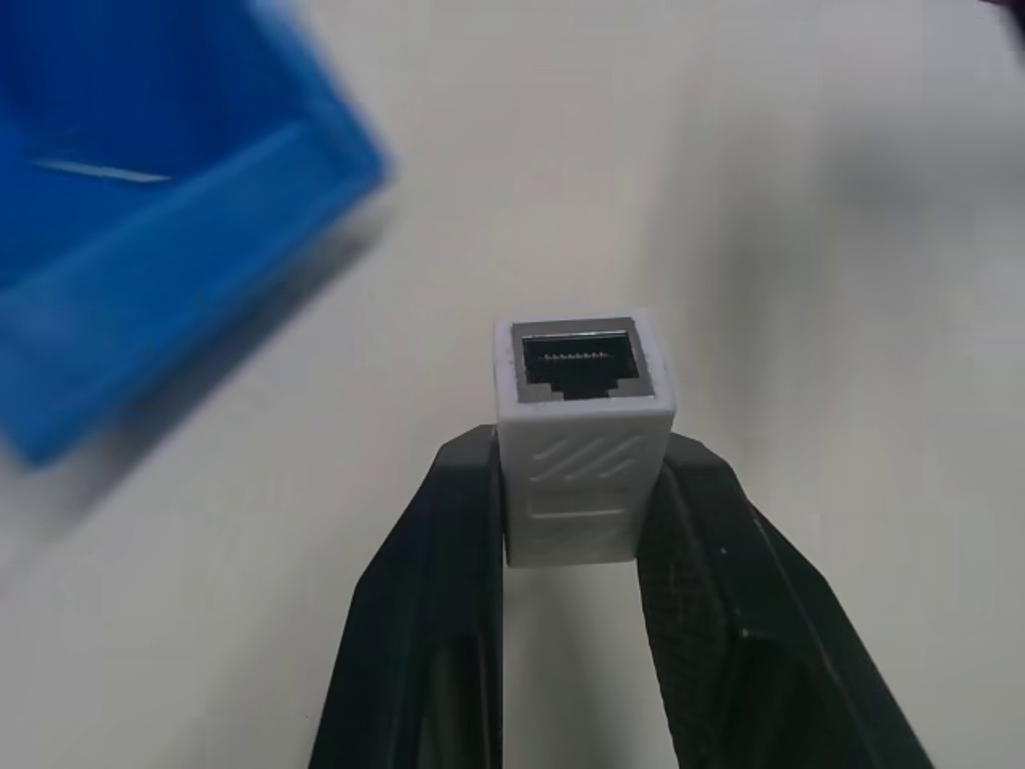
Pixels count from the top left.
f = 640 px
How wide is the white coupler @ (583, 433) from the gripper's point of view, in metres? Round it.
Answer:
0.02 m
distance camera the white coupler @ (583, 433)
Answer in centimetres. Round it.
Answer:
7 cm
